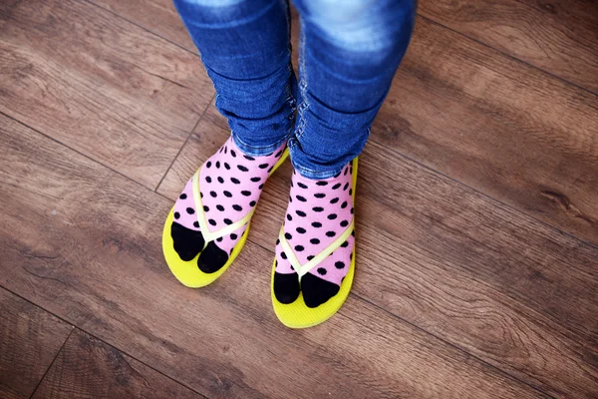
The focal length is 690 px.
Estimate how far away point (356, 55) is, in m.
0.592
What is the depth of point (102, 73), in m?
0.986
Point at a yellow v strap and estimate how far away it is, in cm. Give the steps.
Position in the image: (318, 256)
Opposite edges: (287, 258), (352, 231)
Apparent size = √((352 - 287)² + (258 - 231)²) = 70 px
Real size ≈ 9.0 cm
Distance = focal length · real size / apparent size = 690 · 9.0 / 70 = 88.7 cm
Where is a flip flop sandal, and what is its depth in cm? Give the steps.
Position in the image: (315, 249)
Opposite edges: (299, 327), (353, 160)
Apparent size = √((353 - 299)² + (327 - 160)²) = 176 px
Real size ≈ 22.6 cm
Distance = focal length · real size / apparent size = 690 · 22.6 / 176 = 88.6 cm
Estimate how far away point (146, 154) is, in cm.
95.8
